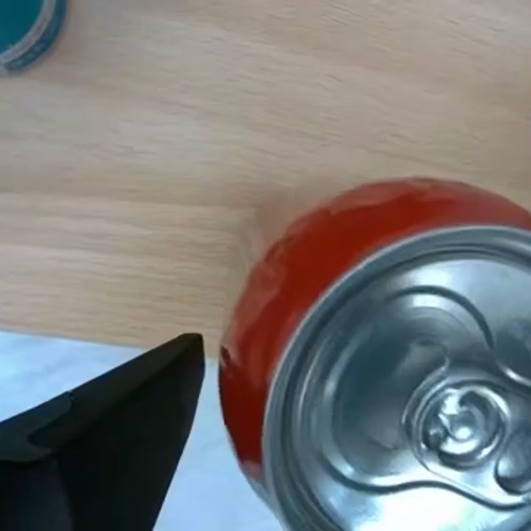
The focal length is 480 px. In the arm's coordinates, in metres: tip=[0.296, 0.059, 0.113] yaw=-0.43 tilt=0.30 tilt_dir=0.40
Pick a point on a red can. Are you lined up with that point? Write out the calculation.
Red can: at (438, 385)
Spot straight below the gripper: (366, 353)
Gap right in the image ≈ -0.002 m
Gap up in the image ≈ 0.008 m (measured in the arm's xy plane; from this camera angle, the point appears below the landing spot)
Image right, in the arm's axes = (cos(yaw), sin(yaw)) = (cos(-0.43), sin(-0.43)) = (0.909, -0.417)
Image up, in the arm's axes = (-sin(yaw), cos(yaw)) = (0.417, 0.909)
Move = gap right * image right + gap up * image up = -0.002 * (0.909, -0.417) + 0.008 * (0.417, 0.909) = (0.002, 0.008) m
Goal = tip + move = (0.296, 0.059) + (0.002, 0.008) = (0.298, 0.067) m
Distance to move = sqrt(0.002^2 + 0.008^2) = 0.008 m
Lined up (within 0.02 m)? 0.008 < 0.02, so yes
